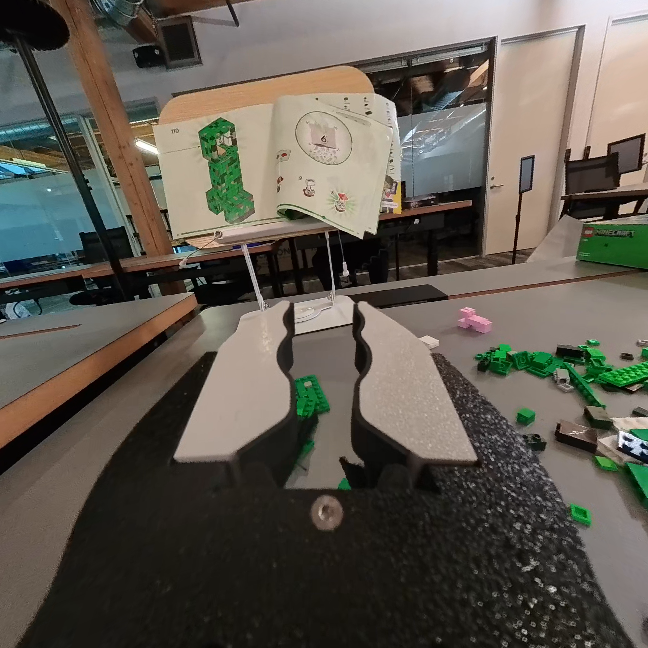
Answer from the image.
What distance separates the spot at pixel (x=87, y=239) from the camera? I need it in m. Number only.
2.686
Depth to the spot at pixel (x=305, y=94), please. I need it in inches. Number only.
16.2
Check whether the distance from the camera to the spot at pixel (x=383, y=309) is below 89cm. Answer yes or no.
Yes.
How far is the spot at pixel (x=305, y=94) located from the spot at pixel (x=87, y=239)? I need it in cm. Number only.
328.0
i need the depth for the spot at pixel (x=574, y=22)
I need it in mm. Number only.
2990
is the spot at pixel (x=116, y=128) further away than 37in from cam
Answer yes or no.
Yes.
